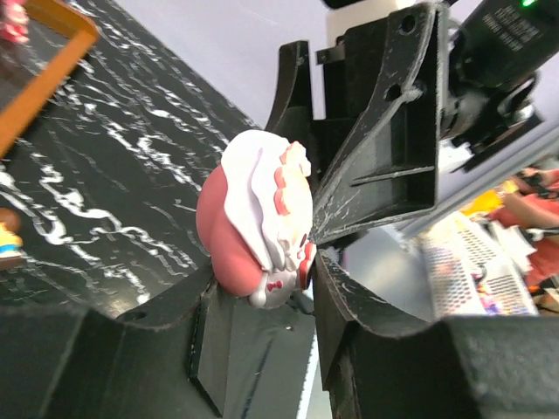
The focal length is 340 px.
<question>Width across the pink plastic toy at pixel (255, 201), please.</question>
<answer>3.7 cm</answer>
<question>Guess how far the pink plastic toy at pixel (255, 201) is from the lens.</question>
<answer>9.5 cm</answer>
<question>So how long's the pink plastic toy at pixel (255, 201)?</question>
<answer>5.7 cm</answer>
